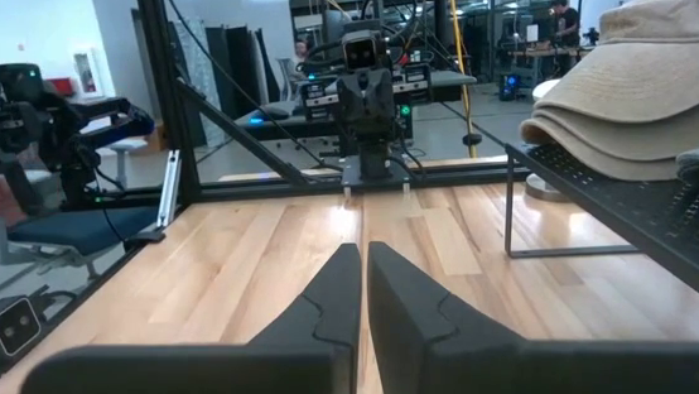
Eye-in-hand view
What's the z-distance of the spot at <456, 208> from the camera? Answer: It's roughly 0.657 m from the lens.
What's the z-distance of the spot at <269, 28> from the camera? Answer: It's roughly 4.158 m from the lens.
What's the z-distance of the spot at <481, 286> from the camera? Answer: It's roughly 0.449 m from the lens.
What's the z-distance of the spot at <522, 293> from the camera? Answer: It's roughly 0.431 m from the lens.
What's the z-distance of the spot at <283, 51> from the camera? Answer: It's roughly 4.209 m from the lens.
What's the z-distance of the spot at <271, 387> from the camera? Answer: It's roughly 0.035 m from the lens.
